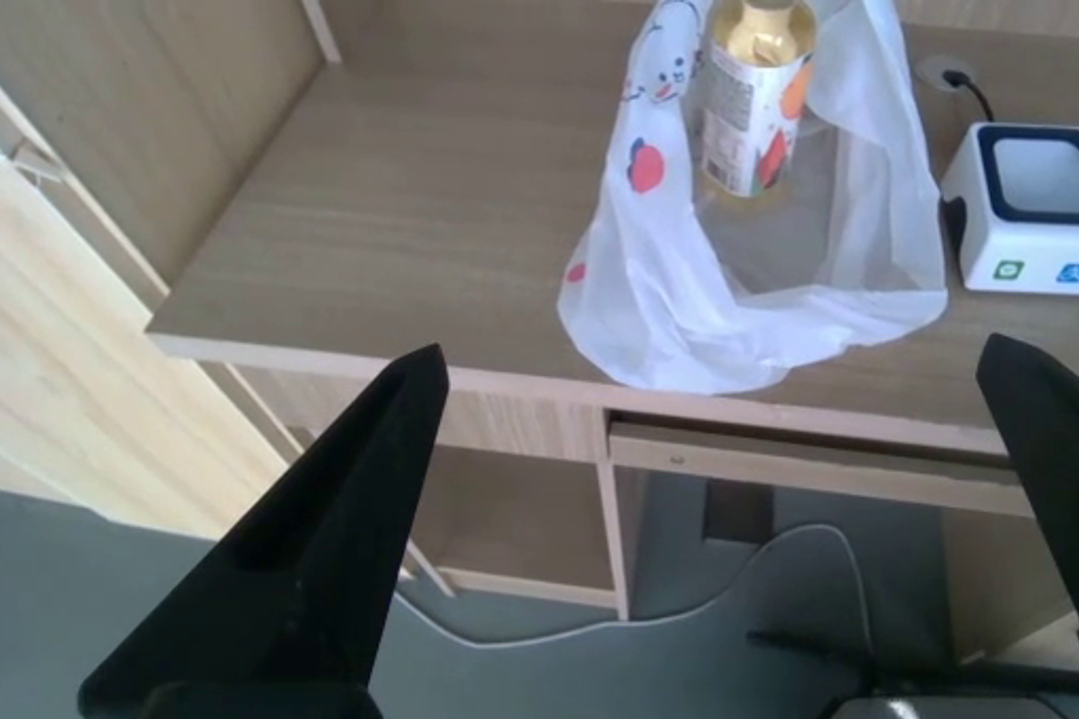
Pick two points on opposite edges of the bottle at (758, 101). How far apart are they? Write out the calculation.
Actual size ≈ 7.1 cm
Endpoints: (704, 95), (803, 107)
Size in pixels = sqrt((803 - 704)^2 + (107 - 95)^2) = 100 px
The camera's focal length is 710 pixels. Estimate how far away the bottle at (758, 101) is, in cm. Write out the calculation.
Distance = focal length * actual size / size in pixels = 710 * 7.1 / 100 = 50.4 cm
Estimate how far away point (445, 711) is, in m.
1.039
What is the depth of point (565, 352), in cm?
48.5
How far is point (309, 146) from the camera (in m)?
0.609
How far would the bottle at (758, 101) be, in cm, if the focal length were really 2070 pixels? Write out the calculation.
Distance = focal length * actual size / size in pixels = 2070 * 7.1 / 100 = 147.0 cm
